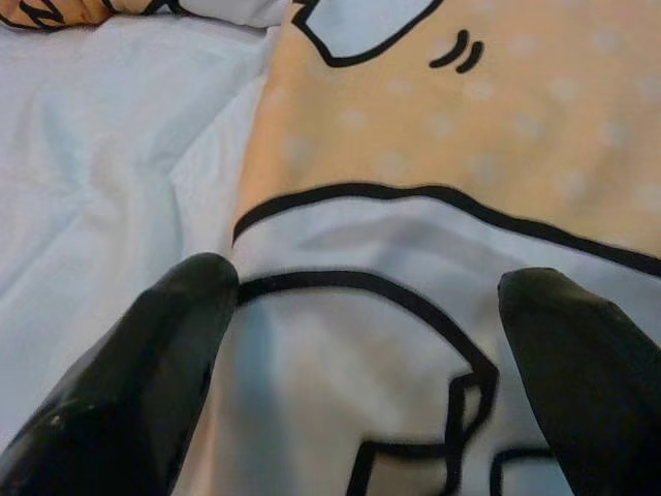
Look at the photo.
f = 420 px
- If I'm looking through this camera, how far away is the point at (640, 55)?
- Approximately 0.132 meters.
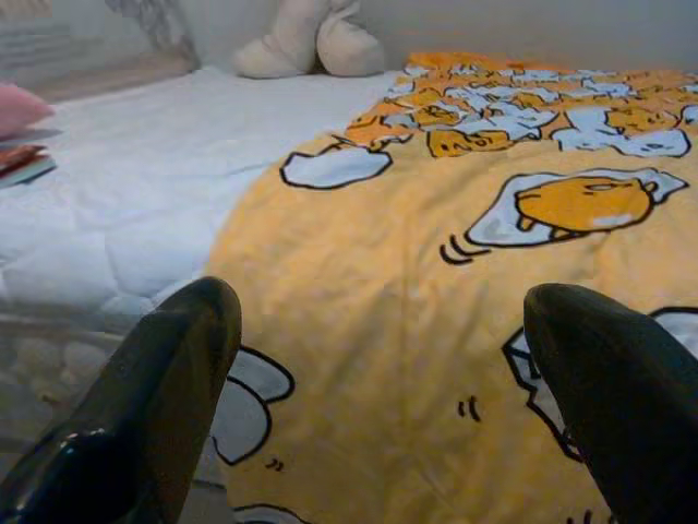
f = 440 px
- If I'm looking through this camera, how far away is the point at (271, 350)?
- Approximately 0.394 meters.
